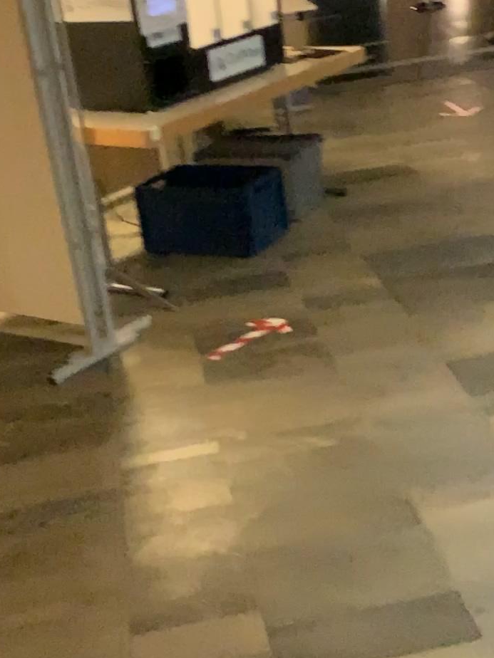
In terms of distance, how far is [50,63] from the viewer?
387cm

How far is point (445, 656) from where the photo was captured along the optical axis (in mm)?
2383

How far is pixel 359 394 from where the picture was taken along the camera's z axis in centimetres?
360

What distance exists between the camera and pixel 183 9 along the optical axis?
476 centimetres

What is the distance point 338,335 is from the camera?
4068 mm

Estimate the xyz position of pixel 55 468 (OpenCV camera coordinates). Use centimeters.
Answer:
(-57, 42, 341)

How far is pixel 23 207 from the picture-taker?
4.12 m

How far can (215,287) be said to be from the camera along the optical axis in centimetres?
470

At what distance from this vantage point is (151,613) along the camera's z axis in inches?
105

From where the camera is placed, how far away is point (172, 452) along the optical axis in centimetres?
341

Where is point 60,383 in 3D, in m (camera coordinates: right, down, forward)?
(-0.64, 0.19, 3.98)
